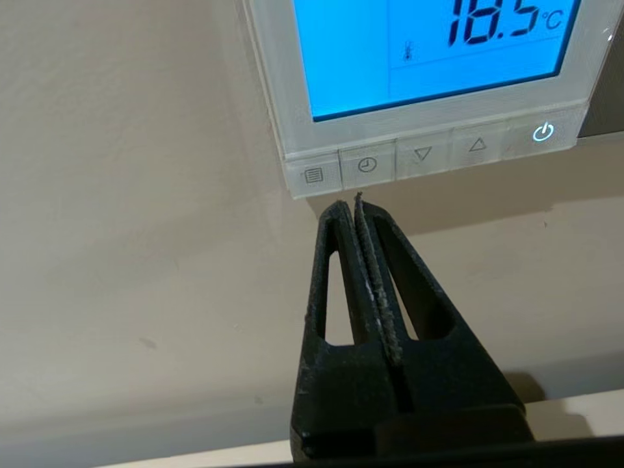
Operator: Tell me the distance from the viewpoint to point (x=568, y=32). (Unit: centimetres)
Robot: 9.7 cm.
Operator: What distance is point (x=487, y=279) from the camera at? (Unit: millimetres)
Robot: 209 mm.
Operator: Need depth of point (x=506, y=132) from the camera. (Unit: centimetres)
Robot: 11.4 cm.
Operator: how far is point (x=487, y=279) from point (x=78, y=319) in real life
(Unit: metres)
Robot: 0.208 m.
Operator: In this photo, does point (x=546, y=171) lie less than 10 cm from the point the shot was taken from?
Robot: No.
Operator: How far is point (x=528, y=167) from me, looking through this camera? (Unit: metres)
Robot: 0.164 m.
